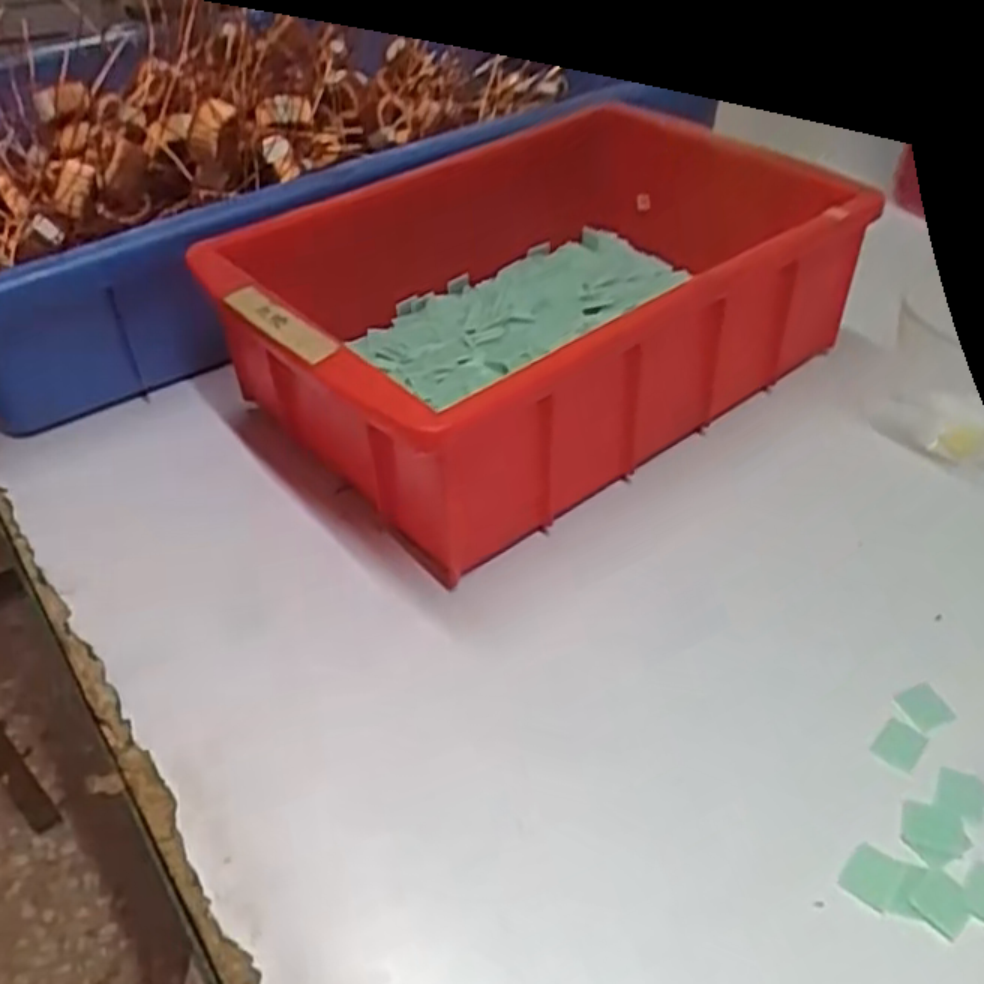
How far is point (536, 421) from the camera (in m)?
0.278
